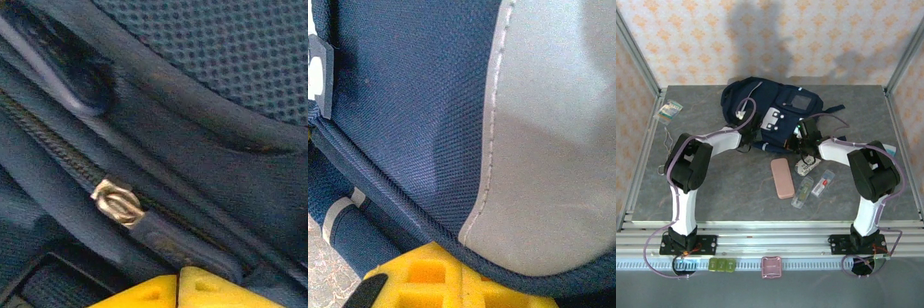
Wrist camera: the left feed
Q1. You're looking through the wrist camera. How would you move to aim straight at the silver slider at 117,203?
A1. 1.6 cm to the left / 2.4 cm up

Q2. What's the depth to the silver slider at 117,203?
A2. 8.6 cm

